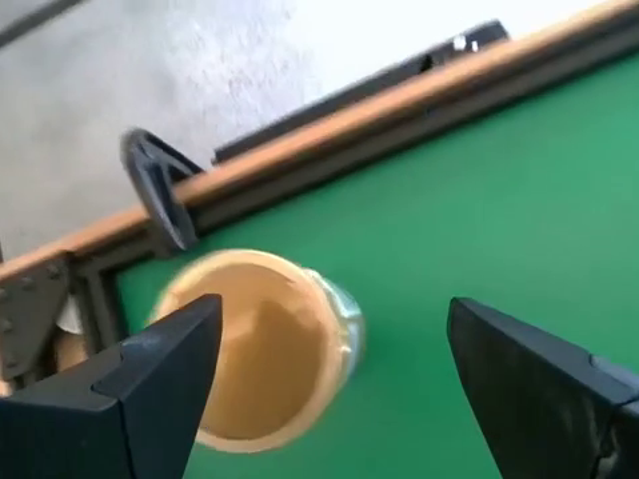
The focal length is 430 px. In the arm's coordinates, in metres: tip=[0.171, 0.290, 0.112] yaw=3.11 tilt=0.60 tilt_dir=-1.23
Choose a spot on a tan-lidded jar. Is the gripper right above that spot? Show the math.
Tan-lidded jar: pixel (256, 411)
Spot straight below the gripper: (370, 327)
Gap right in the image ~ -0.026 m
Gap up in the image ~ -0.026 m
Image right, in the arm's axes = (cos(yaw), sin(yaw)) = (cos(3.11), sin(3.11)) = (-1.000, 0.032)
Image up, in the arm's axes = (-sin(yaw), cos(yaw)) = (-0.032, -1.000)
Move = gap right * image right + gap up * image up = -0.026 * (-1.000, 0.032) + (-0.026) * (-0.032, -1.000) = (0.027, 0.025) m
Target = tip + move = (0.171, 0.290) + (0.027, 0.025) = (0.198, 0.315) m
Distance to move = sqrt(0.027**2 + 0.025**2) = 0.037 m
Lined up (within 0.02 m)? 0.037 >= 0.02, so no
